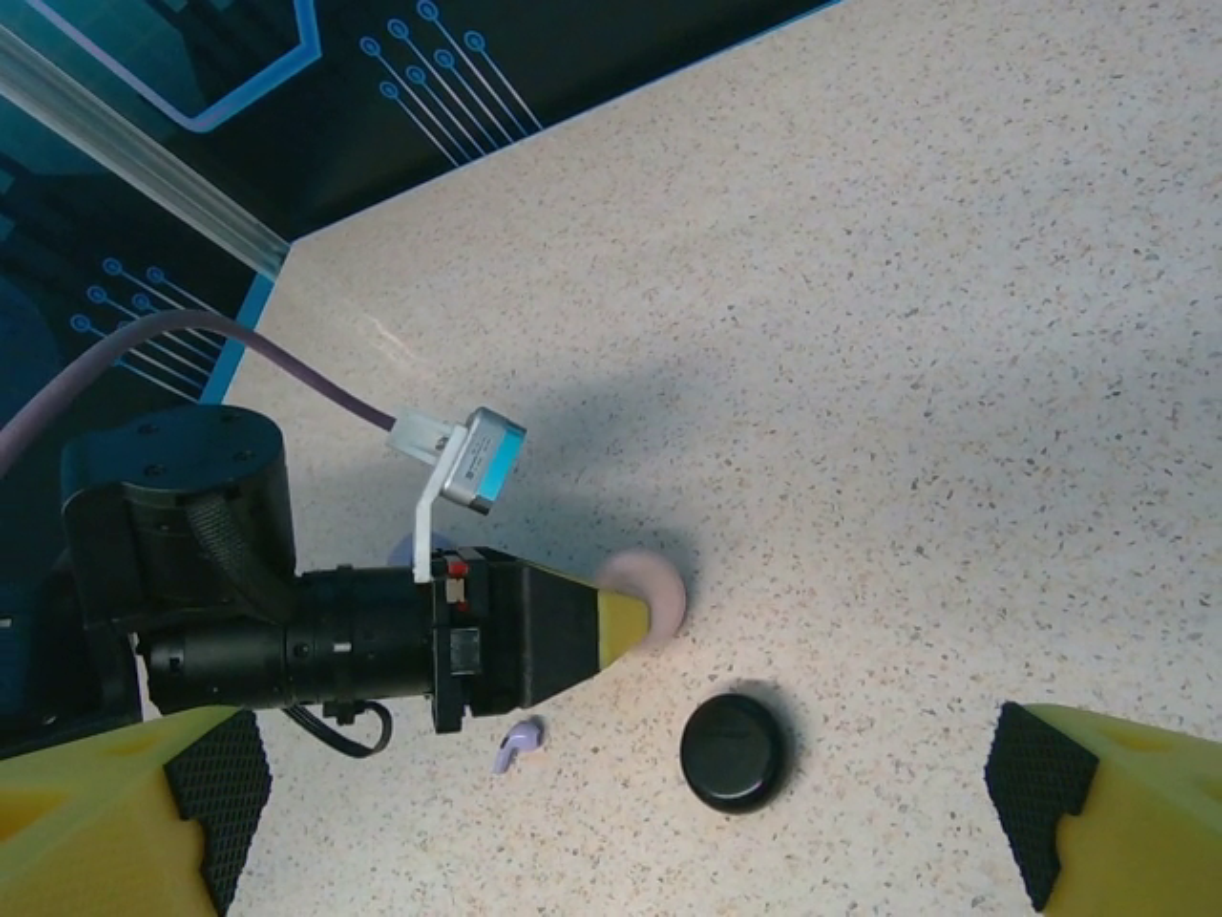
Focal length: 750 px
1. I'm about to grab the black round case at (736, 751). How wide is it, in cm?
4.6 centimeters.
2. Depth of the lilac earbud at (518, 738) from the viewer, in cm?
38.3 centimeters.
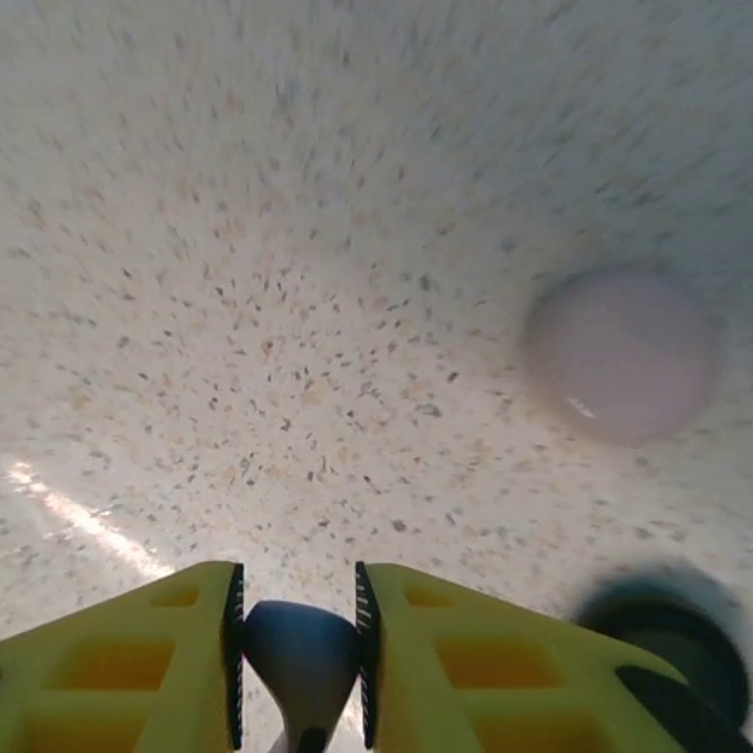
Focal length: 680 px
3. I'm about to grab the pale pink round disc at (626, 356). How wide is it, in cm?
5.3 centimeters.
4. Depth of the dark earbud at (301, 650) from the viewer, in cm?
8.4 centimeters.
